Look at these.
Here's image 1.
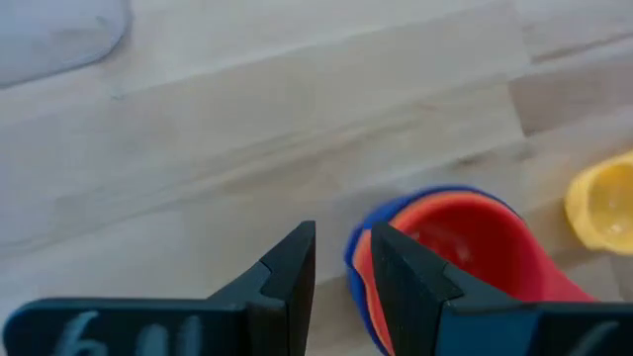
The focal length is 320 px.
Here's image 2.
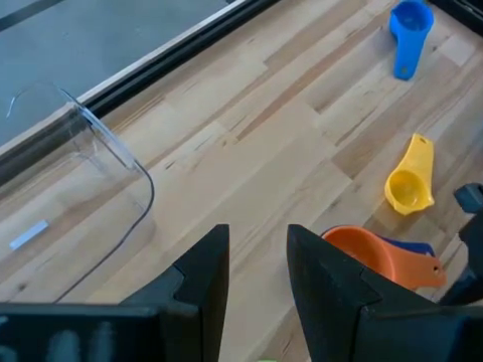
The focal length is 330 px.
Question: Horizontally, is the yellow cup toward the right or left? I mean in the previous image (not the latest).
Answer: right

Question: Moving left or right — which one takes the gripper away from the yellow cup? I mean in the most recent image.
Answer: left

